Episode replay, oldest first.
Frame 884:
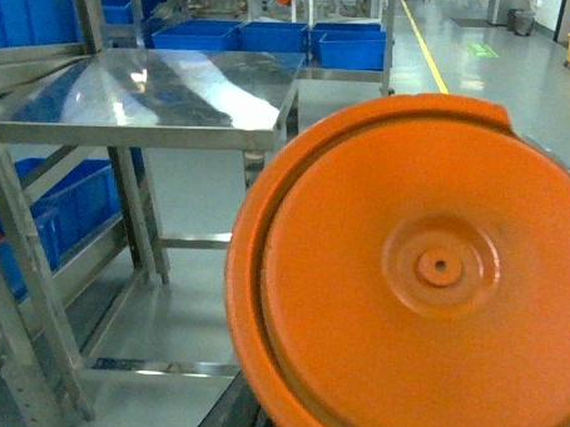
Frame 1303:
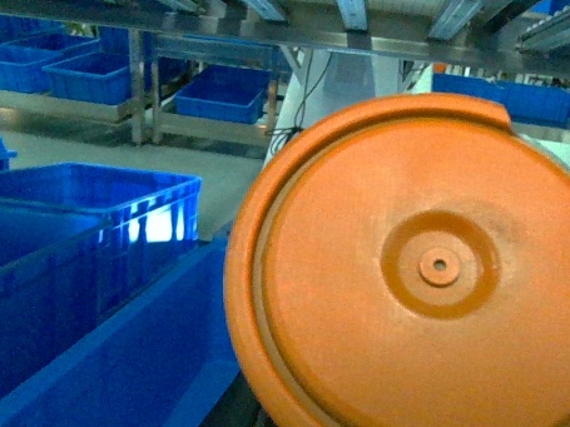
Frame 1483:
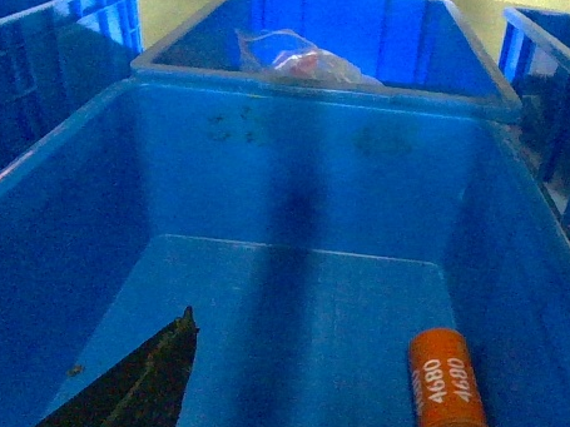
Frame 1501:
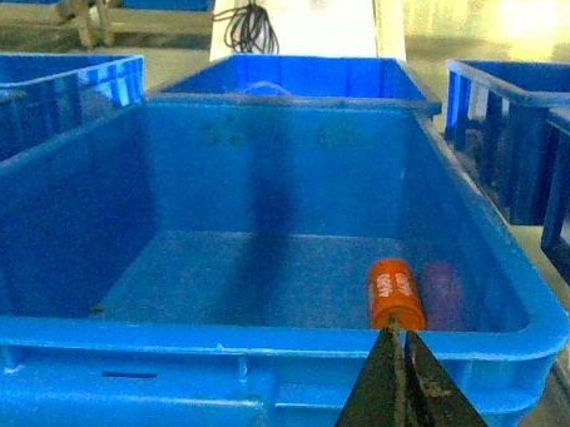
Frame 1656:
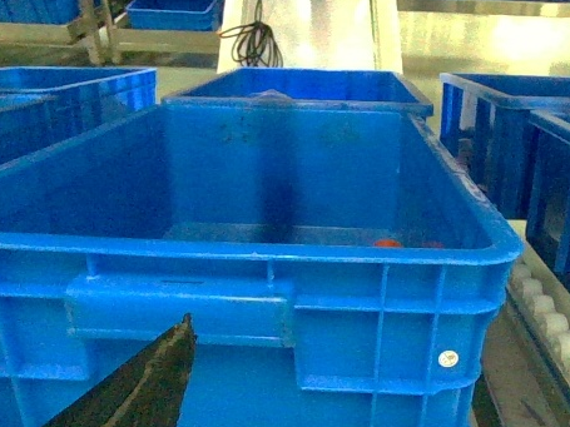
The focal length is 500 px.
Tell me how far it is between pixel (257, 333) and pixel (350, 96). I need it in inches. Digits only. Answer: 35.9
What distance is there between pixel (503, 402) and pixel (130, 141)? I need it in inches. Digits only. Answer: 17.1
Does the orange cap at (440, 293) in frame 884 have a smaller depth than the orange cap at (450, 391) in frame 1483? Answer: Yes
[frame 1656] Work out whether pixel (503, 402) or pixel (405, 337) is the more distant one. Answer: pixel (503, 402)
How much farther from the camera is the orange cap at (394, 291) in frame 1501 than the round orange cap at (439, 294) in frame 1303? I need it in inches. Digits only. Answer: 14.5
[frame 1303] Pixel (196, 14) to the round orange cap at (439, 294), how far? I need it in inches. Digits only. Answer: 39.7
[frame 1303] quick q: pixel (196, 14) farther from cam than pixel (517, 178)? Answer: Yes
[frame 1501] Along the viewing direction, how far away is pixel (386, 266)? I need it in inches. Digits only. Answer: 18.3
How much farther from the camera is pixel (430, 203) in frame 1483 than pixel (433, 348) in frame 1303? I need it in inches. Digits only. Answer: 15.6
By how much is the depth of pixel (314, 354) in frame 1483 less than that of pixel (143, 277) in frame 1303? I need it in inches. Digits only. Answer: 18.4
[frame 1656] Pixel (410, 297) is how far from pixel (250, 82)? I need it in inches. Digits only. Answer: 36.0
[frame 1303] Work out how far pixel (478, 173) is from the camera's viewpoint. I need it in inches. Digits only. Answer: 2.4
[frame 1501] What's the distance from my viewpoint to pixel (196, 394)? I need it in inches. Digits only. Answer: 6.9
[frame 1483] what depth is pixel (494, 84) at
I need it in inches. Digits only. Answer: 18.7
